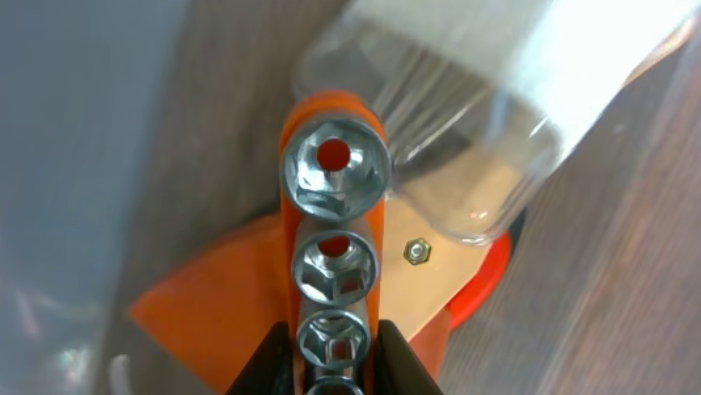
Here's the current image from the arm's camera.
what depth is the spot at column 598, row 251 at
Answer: Looks like 0.148 m.
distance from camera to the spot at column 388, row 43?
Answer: It's about 0.109 m away.
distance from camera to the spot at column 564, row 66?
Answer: 0.105 m or so.
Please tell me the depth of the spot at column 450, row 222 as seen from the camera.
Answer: Looks like 0.114 m.
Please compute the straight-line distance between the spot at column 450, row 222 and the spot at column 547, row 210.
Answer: Approximately 0.053 m.
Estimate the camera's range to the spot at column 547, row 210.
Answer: Around 0.147 m.
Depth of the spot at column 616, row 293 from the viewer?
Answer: It's roughly 0.150 m from the lens.
